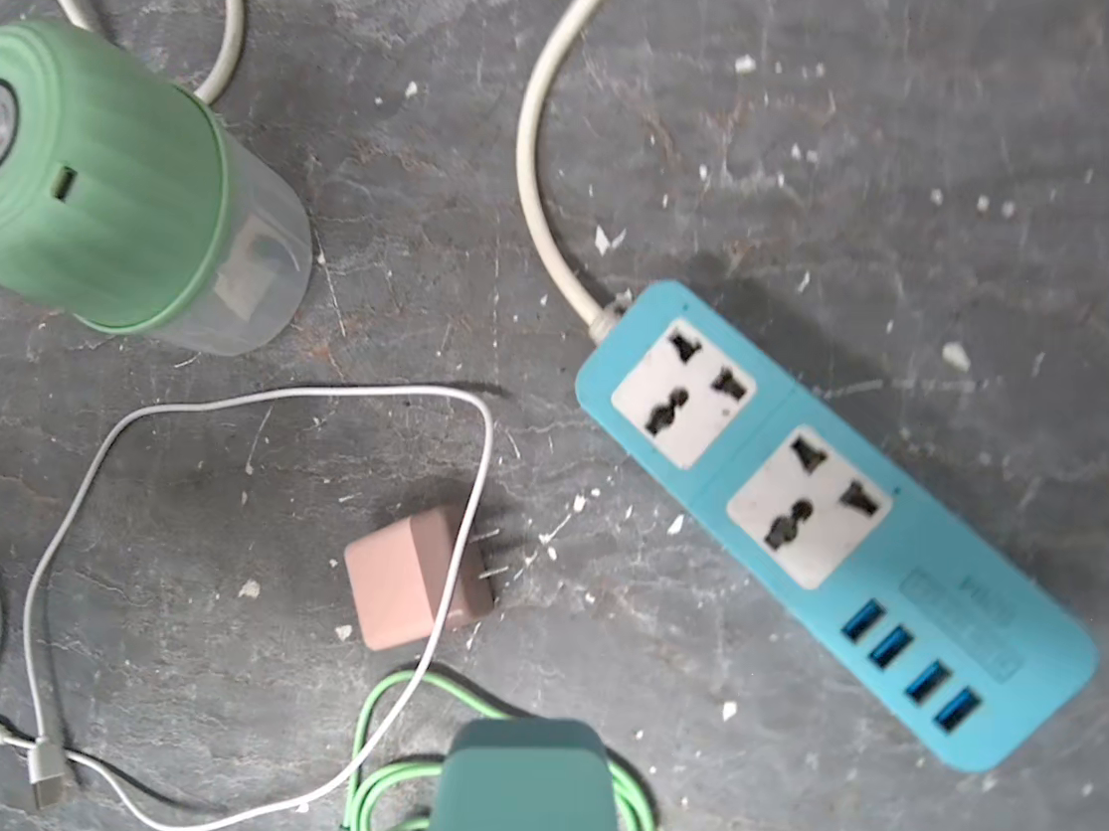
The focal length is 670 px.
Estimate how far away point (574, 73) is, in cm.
26.4
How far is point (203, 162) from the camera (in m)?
0.230
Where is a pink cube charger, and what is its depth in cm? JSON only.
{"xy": [402, 558], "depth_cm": 24.5}
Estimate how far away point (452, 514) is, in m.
0.246
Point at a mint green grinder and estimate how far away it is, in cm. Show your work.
Pixel: (96, 194)
Endpoints: (54, 307), (180, 88)
Size in the image = √((180 - 54)² + (307 - 88)²) = 253 px
Actual size ≈ 8.1 cm
Depth = focal length · actual size / size in the image = 670 · 8.1 / 253 = 21.5 cm
